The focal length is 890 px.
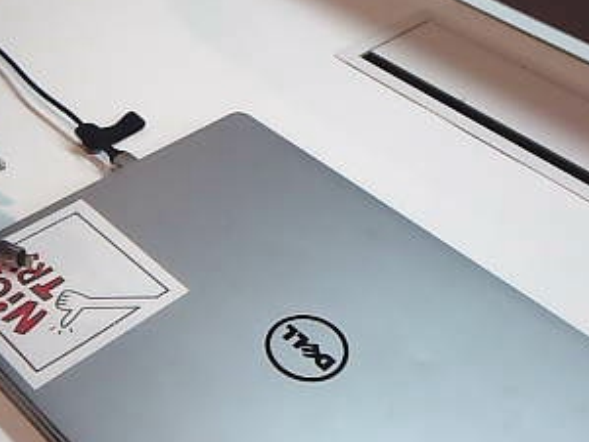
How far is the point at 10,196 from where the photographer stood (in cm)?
51.2

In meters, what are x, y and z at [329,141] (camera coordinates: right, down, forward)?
(0.023, -0.053, 0.590)

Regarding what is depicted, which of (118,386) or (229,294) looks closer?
(118,386)

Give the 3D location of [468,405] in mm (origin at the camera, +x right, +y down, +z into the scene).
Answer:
(80, 85, 418)

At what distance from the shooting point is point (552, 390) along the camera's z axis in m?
0.432

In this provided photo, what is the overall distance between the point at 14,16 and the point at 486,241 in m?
0.385

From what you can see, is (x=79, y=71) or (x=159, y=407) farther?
(x=79, y=71)

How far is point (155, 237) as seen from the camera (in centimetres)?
47.3

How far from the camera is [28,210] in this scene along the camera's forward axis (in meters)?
0.506

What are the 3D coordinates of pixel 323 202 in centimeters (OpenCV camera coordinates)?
(1.7, -1.1, 51.0)

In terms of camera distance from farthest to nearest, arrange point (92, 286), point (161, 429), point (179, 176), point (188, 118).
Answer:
point (188, 118) → point (179, 176) → point (92, 286) → point (161, 429)

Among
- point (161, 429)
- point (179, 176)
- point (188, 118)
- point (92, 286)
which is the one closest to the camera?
point (161, 429)

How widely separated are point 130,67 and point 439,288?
0.287 meters

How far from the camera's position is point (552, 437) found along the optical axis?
41.1 centimetres

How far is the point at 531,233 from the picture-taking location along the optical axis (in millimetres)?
546

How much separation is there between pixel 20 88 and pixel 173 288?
226 mm

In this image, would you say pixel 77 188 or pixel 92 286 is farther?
pixel 77 188

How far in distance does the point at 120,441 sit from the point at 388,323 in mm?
145

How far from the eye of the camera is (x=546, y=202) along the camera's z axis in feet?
1.866

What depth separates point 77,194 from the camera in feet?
1.607

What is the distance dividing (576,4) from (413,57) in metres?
0.127

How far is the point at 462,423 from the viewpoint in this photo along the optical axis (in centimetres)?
41.0

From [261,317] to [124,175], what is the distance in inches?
5.05
